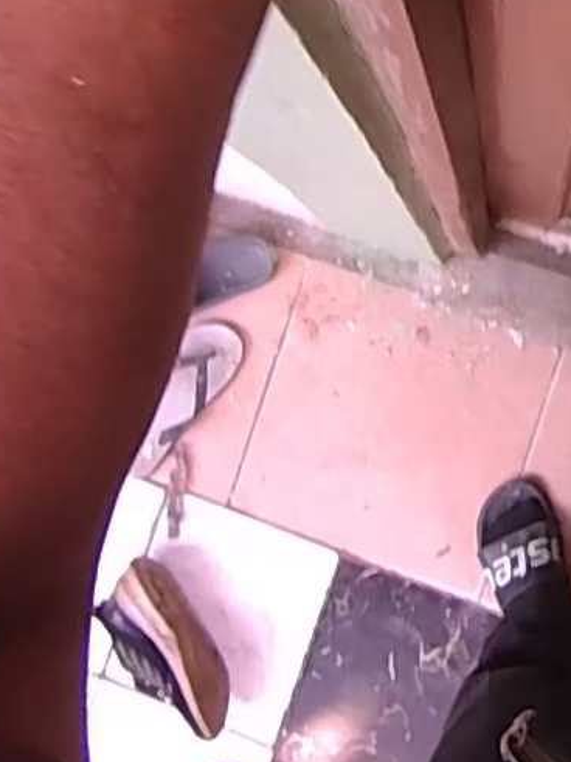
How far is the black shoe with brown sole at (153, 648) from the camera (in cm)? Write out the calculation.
Endpoints: (120, 575), (219, 733)
True size ≈ 27.8 cm
Size in the image = √((219 − 120)² + (733 − 575)²) = 186 px
Focal length ≈ 870 px
Depth = focal length × true size ÷ size in the image = 870 × 27.8 ÷ 186 = 130.0 cm
